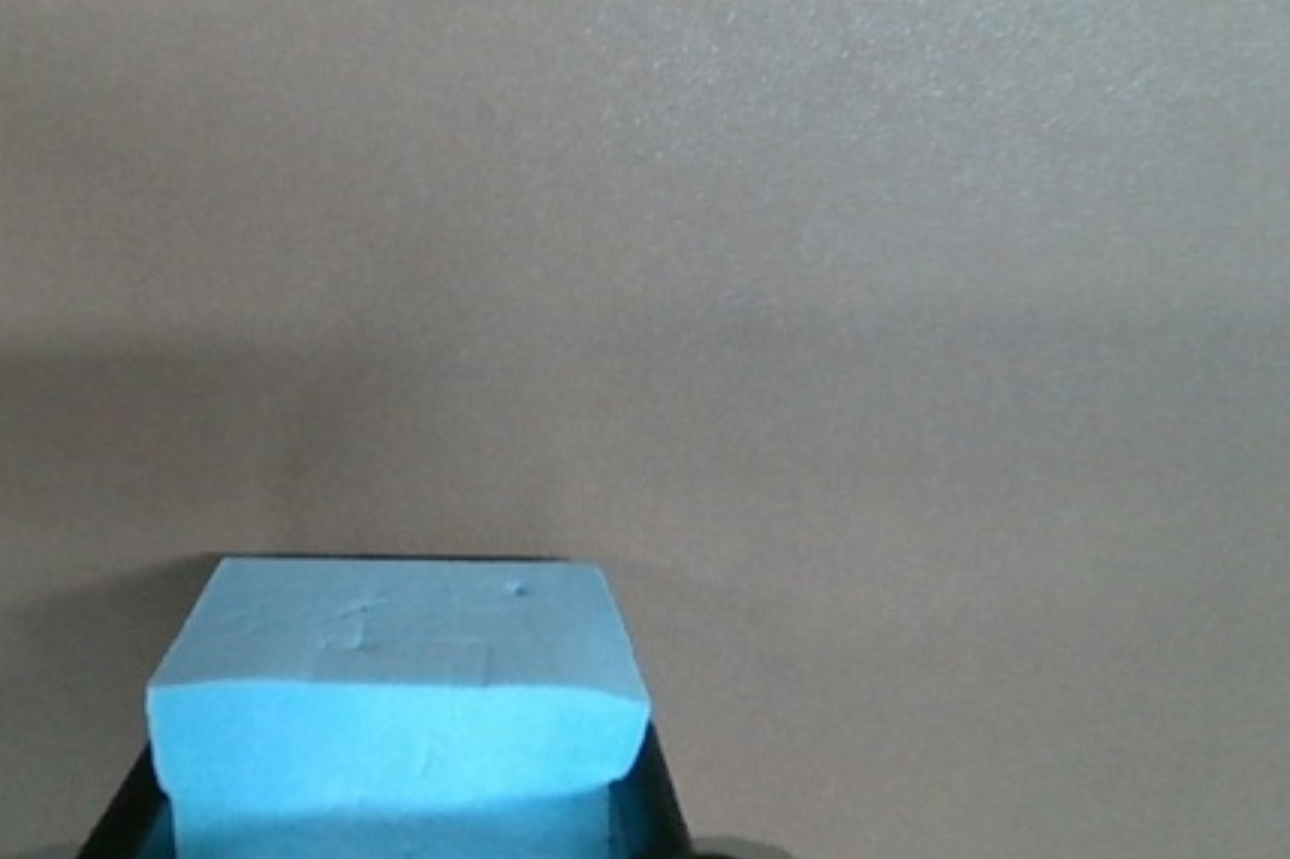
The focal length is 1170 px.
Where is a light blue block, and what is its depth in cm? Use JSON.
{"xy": [390, 739], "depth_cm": 13.2}
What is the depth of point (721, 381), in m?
0.199
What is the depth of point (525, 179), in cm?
19.4
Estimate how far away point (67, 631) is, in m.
0.200
